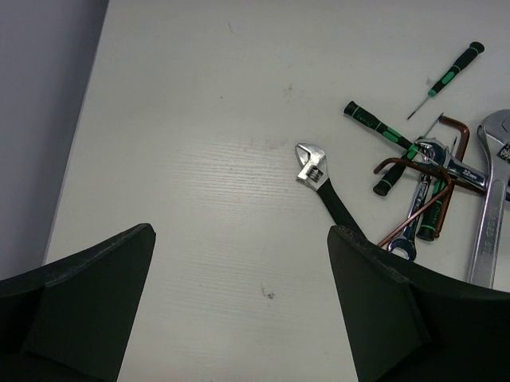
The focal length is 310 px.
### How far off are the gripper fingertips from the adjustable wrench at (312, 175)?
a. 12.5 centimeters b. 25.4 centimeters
b

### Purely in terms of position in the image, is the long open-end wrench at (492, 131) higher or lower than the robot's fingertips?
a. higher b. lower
a

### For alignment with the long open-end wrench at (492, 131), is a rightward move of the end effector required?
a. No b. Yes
b

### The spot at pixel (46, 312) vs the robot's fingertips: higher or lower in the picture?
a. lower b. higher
a

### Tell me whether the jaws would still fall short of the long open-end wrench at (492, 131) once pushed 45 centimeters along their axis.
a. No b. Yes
a

